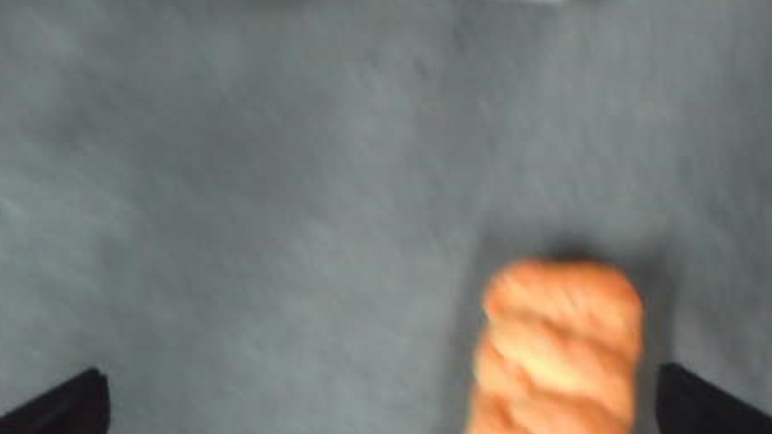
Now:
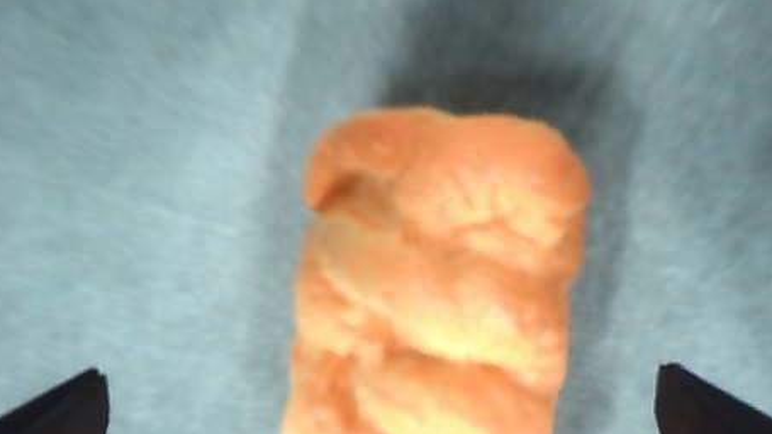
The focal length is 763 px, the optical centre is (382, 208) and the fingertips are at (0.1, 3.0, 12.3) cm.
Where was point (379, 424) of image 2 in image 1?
[524, 423]
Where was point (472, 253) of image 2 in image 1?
[577, 333]
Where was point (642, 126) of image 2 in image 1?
[677, 289]
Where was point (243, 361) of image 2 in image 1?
out of view
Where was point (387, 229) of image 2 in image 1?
[529, 320]
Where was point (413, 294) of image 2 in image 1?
[545, 350]
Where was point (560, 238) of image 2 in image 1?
[626, 326]
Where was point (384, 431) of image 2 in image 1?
[527, 426]
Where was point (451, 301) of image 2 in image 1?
[565, 355]
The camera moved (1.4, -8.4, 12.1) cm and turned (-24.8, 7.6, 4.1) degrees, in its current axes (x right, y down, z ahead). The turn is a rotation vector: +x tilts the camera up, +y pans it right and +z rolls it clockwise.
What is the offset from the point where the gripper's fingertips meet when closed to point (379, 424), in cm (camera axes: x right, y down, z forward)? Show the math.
Match in image 1: (524, 423)
Lens distortion: small
Corrected for the turn = (524, 423) rotated by (24.8, -7.6, -4.1) degrees = (420, 79)
Shift in y = 79 - 424 = -345 px
Pixels from centre = 79 - 208 = -129 px
Depth = (focal length * move down - pixels from centre * move ahead) / shift = (763 * (-8.4) - (-129) * 12.1) / (-345) = (-6409.2 - (-1560.9)) / (-345) = -4848.3 / (-345) = 14.1 cm
Right of the camera = (x - centre x) * depth / focal length = (379 - 382) * 14.1 / 763 = -0.1 cm
Down from the camera = (y - centre y) * depth / focal length = (424 - 208) * 14.1 / 763 = 4.0 cm
From the fingertips = (right, down, depth) - fingertips = (-0.1, 4.0, 14.1) - (0.1, 3.0, 12.3) = (-0.2, 1.0, 1.8) cm
Would closing now pinch that exact spot? maybe
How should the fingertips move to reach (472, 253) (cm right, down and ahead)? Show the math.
Match in image 1: (577, 333)
Lens distortion: small
Corrected for the turn = (577, 333) rotated by (24.8, -7.6, -4.1) degrees = (471, -14)
Shift in y = -14 - 253 = -267 px
Pixels from centre = -14 - 208 = -222 px
Depth = (focal length * move down - pixels from centre * move ahead) / shift = (763 * (-8.4) - (-222) * 12.1) / (-267) = (-6409.2 - (-2686.2)) / (-267) = -3723 / (-267) = 13.9 cm
Right of the camera = (x - centre x) * depth / focal length = (472 - 382) * 13.9 / 763 = 1.6 cm
Down from the camera = (y - centre y) * depth / focal length = (253 - 208) * 13.9 / 763 = 0.8 cm
From the fingertips = (right, down, depth) - fingertips = (1.6, 0.8, 13.9) - (0.1, 3.0, 12.3) = (1.5, -2.2, 1.6) cm
Would closing now pinch that exact spot? no
